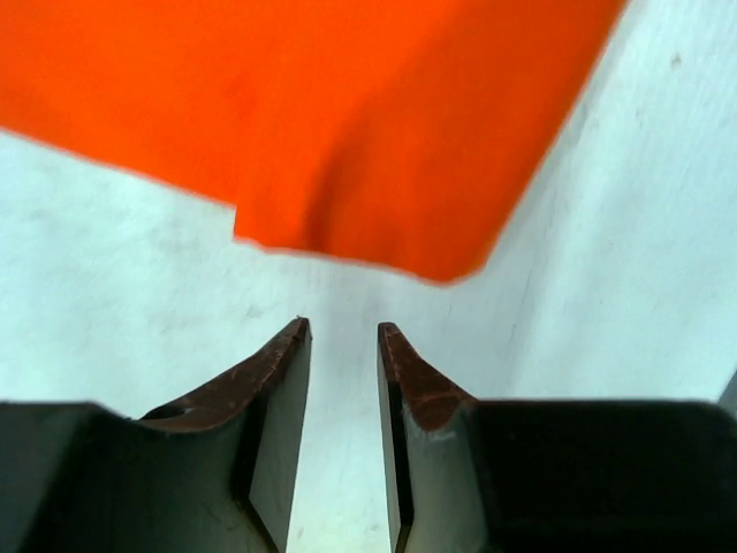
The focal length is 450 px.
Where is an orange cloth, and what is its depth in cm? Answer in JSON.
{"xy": [380, 133], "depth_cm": 14.3}
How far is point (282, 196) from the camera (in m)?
0.153
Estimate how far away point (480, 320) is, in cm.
18.6
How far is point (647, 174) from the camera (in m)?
0.156
